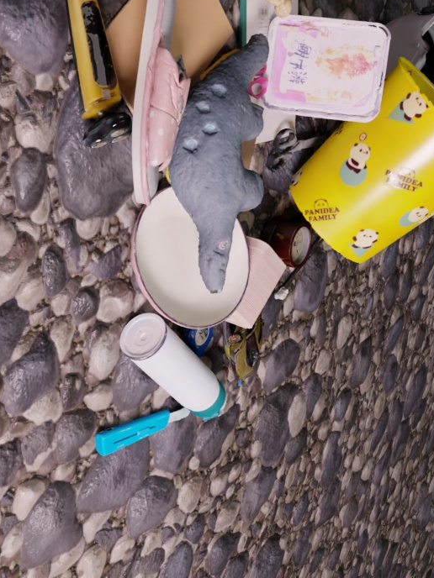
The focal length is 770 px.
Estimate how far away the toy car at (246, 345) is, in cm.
118.5
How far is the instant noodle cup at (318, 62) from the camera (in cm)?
111.6
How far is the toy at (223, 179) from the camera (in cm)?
98.0
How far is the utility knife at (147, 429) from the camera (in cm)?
107.7
